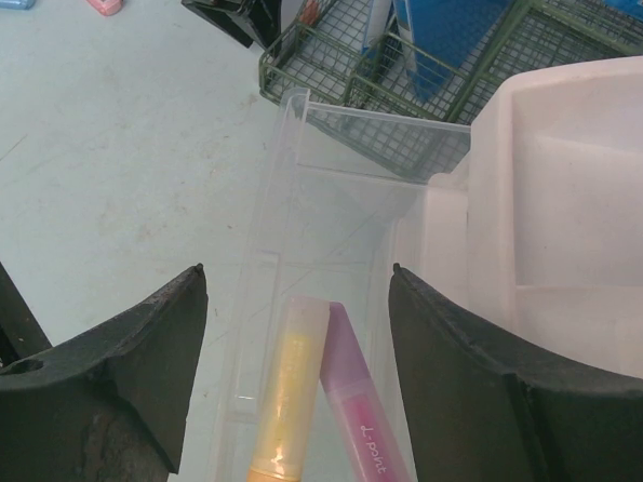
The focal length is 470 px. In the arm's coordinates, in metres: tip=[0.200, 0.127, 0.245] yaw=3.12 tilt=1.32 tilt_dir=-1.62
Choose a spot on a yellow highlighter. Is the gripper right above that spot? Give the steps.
Yellow highlighter: at (286, 409)
Where the gripper would land: (282, 326)
Error right in the image ≈ 0.003 m
Error up in the image ≈ -0.036 m
Image right, in the arm's axes = (cos(yaw), sin(yaw)) = (cos(3.12), sin(3.12)) = (-1.000, 0.022)
Image up, in the arm's axes = (-sin(yaw), cos(yaw)) = (-0.022, -1.000)
Move = error right × image right + error up × image up = 0.003 × (-1.000, 0.022) + (-0.036) × (-0.022, -1.000) = (-0.002, 0.036) m
New position = tip + move = (0.200, 0.127) + (-0.002, 0.036) = (0.198, 0.163) m
Length of the move = √((-0.002)² + 0.036²) = 0.036 m
Lined up (within 0.02 m)? 0.036 ≥ 0.02, so no
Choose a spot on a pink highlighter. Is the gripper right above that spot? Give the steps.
Pink highlighter: at (347, 384)
Where the gripper would land: (282, 326)
Error right in the image ≈ 0.032 m
Error up in the image ≈ -0.025 m
Image right, in the arm's axes = (cos(yaw), sin(yaw)) = (cos(3.12), sin(3.12)) = (-1.000, 0.022)
Image up, in the arm's axes = (-sin(yaw), cos(yaw)) = (-0.022, -1.000)
Move = error right × image right + error up × image up = 0.032 × (-1.000, 0.022) + (-0.025) × (-0.022, -1.000) = (-0.031, 0.026) m
New position = tip + move = (0.200, 0.127) + (-0.031, 0.026) = (0.169, 0.153) m
Length of the move = √((-0.031)² + 0.026²) = 0.040 m
Lined up (within 0.02 m)? 0.040 ≥ 0.02, so no
